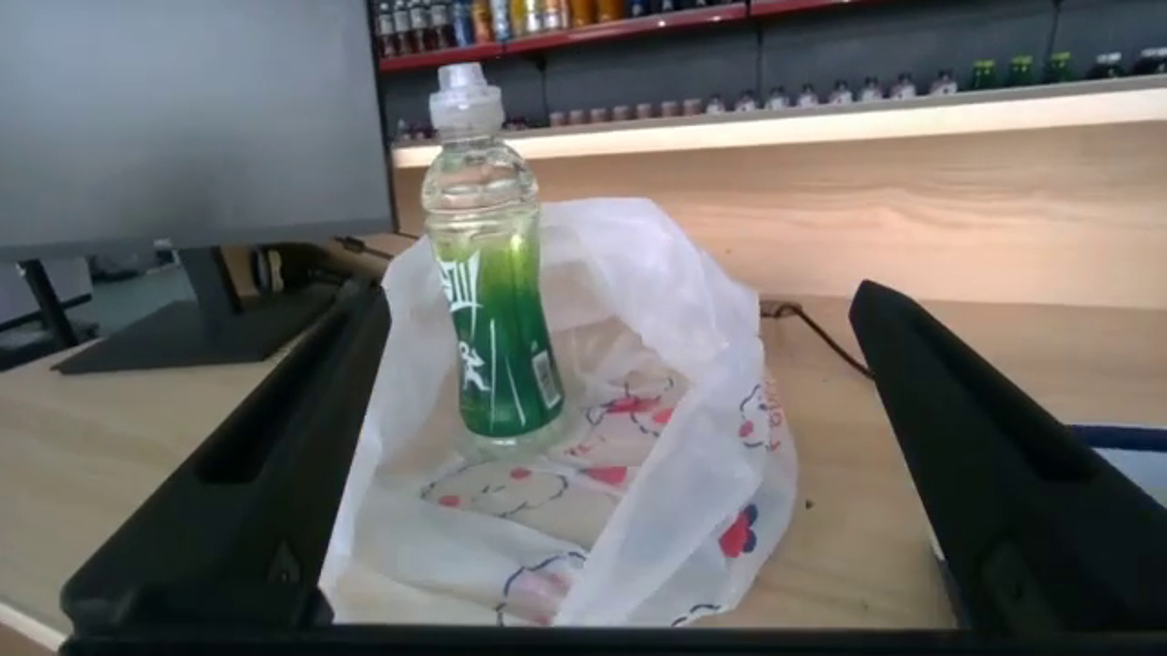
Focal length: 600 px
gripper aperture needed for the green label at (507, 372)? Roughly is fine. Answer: 0.06 metres
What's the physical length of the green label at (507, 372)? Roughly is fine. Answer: 0.13 metres
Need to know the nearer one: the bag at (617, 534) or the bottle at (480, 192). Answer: The bag
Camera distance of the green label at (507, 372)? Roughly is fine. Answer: 0.39 metres
